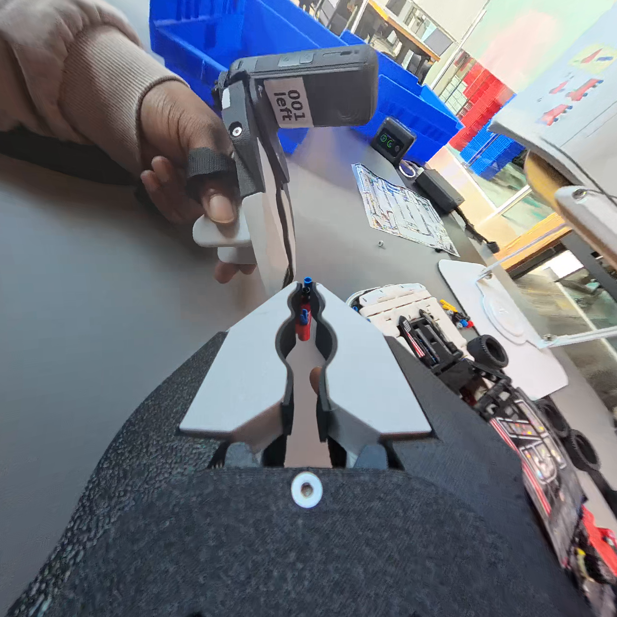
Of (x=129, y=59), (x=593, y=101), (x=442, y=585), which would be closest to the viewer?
(x=442, y=585)

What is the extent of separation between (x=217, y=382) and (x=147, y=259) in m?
0.170

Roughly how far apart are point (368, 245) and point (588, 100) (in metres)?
0.248

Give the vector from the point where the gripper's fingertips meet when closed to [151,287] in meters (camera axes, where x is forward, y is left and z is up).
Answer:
(0.038, 0.116, 0.001)

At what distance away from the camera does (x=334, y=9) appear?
8.190ft

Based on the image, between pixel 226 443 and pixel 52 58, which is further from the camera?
pixel 52 58

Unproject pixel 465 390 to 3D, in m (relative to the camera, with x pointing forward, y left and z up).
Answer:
(0.220, -0.134, -0.070)

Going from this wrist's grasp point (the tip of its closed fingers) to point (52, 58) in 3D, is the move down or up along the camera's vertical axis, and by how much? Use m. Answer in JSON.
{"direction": "up", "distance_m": 0.138}

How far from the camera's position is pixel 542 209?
4671 mm

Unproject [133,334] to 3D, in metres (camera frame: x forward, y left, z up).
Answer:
(0.170, 0.115, -0.017)

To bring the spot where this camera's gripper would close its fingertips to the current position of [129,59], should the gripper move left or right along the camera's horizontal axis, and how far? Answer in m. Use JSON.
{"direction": "left", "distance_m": 0.114}

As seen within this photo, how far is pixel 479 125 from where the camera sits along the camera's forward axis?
421.0 cm

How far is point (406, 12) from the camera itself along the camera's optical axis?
4.055 metres

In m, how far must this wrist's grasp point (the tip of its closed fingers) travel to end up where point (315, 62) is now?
0.152

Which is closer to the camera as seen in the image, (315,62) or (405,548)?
(405,548)

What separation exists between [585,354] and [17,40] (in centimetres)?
343.7

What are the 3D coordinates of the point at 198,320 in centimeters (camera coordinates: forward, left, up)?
(19.4, 8.2, -0.9)

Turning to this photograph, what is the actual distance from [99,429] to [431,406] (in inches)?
6.52

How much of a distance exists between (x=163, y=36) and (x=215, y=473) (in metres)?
0.445

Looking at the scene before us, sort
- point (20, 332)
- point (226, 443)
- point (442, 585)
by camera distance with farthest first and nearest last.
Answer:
point (20, 332)
point (226, 443)
point (442, 585)

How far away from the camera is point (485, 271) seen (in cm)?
40.9

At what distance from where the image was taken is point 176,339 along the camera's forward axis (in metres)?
0.180

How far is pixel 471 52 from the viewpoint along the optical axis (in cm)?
380.8

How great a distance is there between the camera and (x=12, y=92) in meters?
0.166

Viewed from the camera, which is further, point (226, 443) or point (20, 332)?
point (20, 332)

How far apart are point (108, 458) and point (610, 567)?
1.030 ft

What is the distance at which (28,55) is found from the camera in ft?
0.502
